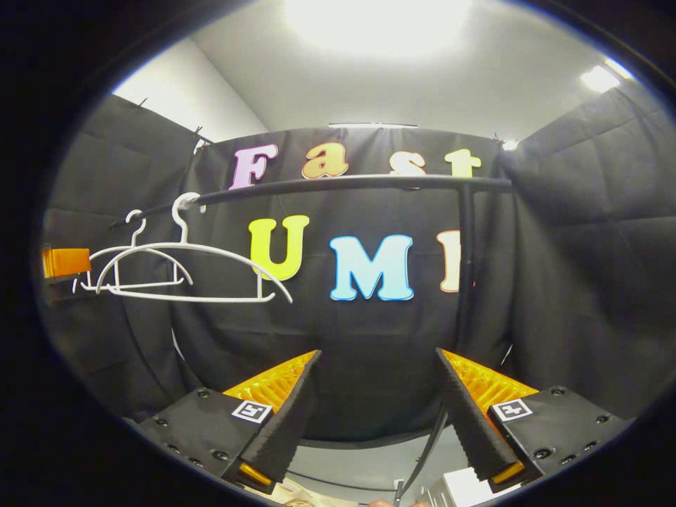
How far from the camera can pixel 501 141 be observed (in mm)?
942

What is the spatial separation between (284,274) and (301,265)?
87mm

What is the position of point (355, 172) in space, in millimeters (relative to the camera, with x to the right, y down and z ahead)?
(69, -435, 999)

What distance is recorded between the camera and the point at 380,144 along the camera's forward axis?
1024 mm

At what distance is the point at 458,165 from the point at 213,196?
110.5 cm

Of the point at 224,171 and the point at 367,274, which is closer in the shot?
the point at 367,274

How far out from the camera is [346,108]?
2.234 metres

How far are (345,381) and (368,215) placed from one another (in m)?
0.852

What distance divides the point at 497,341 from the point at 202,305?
147.4 centimetres

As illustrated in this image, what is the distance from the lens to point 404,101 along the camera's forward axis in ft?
6.518

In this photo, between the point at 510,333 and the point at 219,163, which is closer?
the point at 510,333

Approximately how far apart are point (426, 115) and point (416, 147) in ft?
6.201

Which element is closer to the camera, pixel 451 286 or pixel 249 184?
pixel 451 286

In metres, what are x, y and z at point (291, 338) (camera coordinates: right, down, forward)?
(-0.213, 0.411, 0.905)

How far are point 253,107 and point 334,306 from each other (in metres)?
2.912

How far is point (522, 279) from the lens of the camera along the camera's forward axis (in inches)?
29.61

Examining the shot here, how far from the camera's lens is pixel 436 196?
930 mm

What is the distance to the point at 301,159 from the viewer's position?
1047 mm

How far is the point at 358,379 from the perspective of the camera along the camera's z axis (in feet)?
2.839

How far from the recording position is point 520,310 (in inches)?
29.41

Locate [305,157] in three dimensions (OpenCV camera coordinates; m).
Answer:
(-0.181, -0.550, 1.048)
